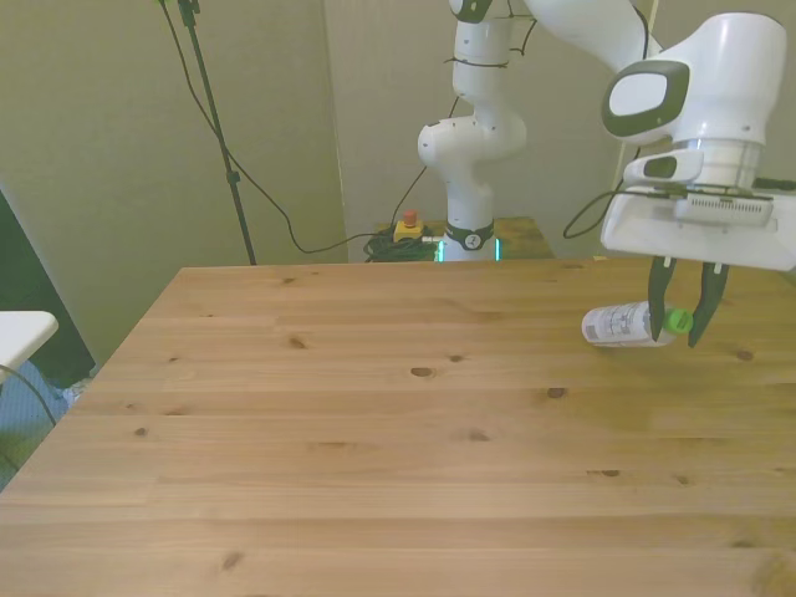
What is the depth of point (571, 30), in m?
0.678
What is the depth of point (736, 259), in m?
0.532
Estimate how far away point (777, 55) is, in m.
0.478
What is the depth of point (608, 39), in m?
0.683
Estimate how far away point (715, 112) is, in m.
0.500
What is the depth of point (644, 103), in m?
0.544
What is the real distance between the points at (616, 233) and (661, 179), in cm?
7.1
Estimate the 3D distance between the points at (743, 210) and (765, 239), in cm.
3.8
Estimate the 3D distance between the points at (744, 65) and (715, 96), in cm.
3.4
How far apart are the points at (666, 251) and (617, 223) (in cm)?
6.2
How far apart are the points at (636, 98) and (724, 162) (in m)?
0.122
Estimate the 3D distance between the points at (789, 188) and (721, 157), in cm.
9.2
